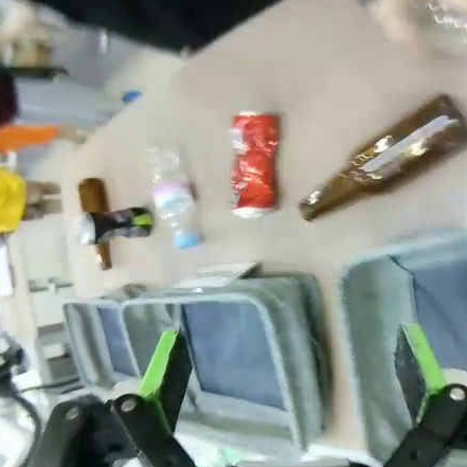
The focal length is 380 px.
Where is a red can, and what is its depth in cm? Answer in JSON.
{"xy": [255, 162], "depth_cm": 45.0}
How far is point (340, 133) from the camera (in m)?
0.416
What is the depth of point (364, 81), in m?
0.390
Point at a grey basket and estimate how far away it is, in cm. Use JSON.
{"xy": [376, 284], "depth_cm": 37.7}
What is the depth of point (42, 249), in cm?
202.2
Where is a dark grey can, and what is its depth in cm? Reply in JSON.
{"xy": [118, 226], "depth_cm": 59.6}
